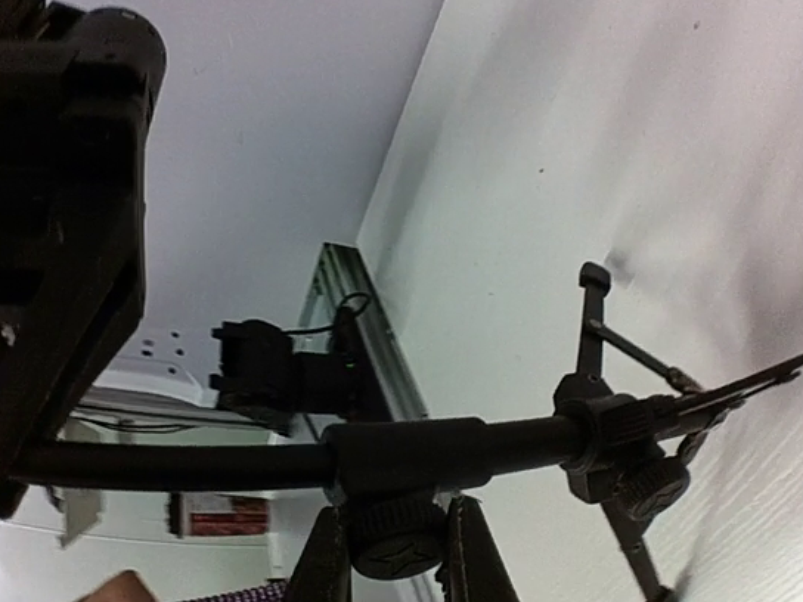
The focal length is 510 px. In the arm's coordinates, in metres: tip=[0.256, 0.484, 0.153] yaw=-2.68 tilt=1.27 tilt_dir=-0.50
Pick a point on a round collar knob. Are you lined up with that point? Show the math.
Round collar knob: pixel (396, 533)
Going straight down, the gripper lands at: (395, 528)
Error right in the image ≈ 0.004 m
Error up in the image ≈ -0.001 m
Image right, in the arm's axes = (cos(yaw), sin(yaw)) = (cos(-2.68), sin(-2.68)) = (-0.895, -0.445)
Image up, in the arm's axes = (-sin(yaw), cos(yaw)) = (0.445, -0.895)
Move = error right · image right + error up · image up = 0.004 · (-0.895, -0.445) + (-0.001) · (0.445, -0.895) = (-0.004, -0.001) m
Target = tip + move = (0.256, 0.484) + (-0.004, -0.001) = (0.252, 0.483) m
Length of the move = √((-0.004)² + (-0.001)²) = 0.004 m
Lined up (within 0.02 m)? 0.004 < 0.02, so yes
